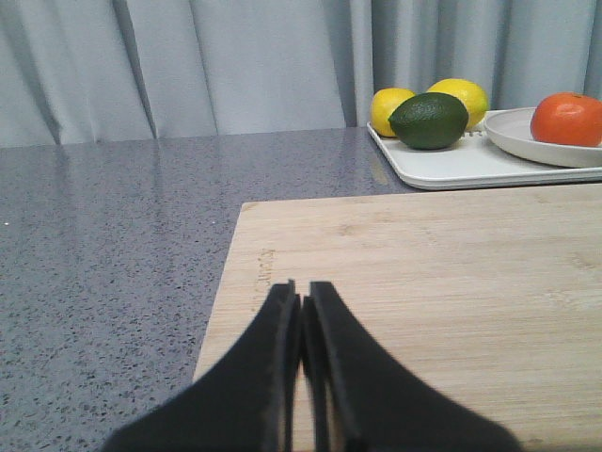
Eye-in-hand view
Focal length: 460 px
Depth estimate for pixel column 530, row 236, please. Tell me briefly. Depth: 30.4 centimetres.
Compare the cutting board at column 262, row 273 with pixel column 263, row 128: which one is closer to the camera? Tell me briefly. The cutting board at column 262, row 273, it seems.
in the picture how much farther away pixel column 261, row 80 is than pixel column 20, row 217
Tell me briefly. Something like 23.2 centimetres.
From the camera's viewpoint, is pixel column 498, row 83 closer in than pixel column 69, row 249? no
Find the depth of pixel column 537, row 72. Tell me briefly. About 69.3 centimetres.
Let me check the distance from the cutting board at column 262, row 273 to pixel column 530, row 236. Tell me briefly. Best guess: 17.7 centimetres.
